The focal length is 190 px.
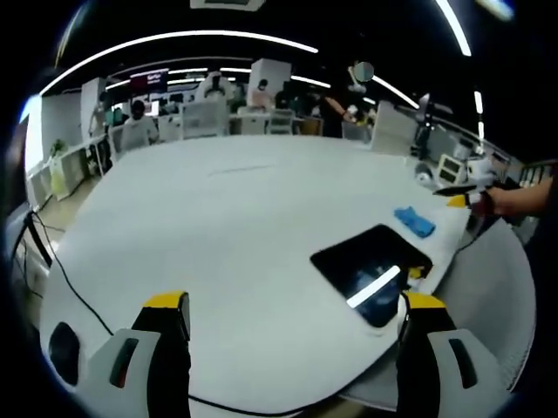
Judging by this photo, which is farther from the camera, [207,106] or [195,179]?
[207,106]

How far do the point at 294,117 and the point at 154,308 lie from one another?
3903mm

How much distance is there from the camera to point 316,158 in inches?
32.26

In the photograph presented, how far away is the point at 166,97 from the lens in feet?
6.847

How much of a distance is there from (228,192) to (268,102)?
335.1cm

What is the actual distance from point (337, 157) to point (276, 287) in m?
0.819

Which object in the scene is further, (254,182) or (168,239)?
(254,182)

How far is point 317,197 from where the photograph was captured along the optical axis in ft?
1.577

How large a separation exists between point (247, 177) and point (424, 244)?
1.699 feet

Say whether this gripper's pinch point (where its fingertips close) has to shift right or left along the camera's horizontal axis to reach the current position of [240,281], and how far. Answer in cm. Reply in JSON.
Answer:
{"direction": "left", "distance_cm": 6.3}

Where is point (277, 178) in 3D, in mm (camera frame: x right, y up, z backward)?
(-31, 104, -557)

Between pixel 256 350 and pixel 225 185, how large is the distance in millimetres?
418

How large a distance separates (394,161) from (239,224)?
1215mm

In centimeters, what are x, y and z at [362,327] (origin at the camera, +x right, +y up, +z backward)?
(9.5, -14.8, -18.9)

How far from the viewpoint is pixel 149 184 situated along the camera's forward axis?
0.451 metres

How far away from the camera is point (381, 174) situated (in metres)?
0.765

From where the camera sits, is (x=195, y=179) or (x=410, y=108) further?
(x=410, y=108)

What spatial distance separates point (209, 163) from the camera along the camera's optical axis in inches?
24.70

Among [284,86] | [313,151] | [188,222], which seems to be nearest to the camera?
[188,222]

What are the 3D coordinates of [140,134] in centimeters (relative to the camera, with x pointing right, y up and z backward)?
(-170.2, 90.1, -149.2)

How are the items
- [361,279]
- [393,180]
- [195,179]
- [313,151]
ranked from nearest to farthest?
[361,279] < [195,179] < [393,180] < [313,151]

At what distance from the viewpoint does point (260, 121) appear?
10.370ft

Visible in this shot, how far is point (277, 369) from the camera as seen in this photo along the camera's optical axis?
5.60 inches

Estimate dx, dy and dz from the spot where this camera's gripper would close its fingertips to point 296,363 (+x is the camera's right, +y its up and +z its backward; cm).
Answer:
(1.1, -11.2, -2.5)

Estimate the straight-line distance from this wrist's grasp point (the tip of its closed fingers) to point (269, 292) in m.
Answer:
0.121

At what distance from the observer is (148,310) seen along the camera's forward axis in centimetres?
6.8

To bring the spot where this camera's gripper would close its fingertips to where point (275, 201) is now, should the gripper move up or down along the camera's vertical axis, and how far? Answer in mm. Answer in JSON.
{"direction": "up", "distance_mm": 76}
